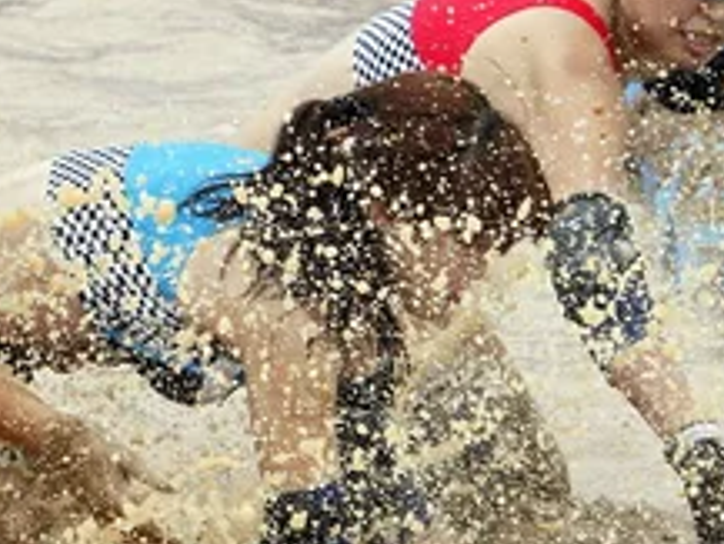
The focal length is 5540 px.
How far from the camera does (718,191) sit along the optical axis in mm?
12580

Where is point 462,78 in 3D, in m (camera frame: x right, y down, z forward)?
(0.15, -0.28, 8.09)

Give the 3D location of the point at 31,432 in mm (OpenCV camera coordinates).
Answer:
(-458, 222, 7669)

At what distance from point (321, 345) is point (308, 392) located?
0.08 metres

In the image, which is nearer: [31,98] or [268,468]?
[268,468]

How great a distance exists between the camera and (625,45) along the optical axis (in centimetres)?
855

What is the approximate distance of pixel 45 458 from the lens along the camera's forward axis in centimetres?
776

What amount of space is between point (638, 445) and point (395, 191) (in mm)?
3233

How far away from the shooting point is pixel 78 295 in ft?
27.8

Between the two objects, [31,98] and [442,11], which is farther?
[31,98]

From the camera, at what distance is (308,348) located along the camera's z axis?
739 centimetres

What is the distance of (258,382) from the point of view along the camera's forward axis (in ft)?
24.4

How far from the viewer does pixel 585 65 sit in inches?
331

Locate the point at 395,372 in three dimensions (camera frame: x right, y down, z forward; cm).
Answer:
(5, 14, 792)

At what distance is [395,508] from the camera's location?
8400 millimetres

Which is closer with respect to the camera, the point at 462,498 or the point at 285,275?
the point at 285,275

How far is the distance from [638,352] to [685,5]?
1.95 feet

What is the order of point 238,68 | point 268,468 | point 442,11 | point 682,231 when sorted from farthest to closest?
point 238,68, point 682,231, point 442,11, point 268,468

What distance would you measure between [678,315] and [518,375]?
1.65 m

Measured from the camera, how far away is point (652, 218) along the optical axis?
12677 millimetres

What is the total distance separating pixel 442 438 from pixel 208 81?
480cm

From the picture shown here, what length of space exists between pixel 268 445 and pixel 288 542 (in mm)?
133

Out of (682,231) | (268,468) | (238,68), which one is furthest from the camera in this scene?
(238,68)
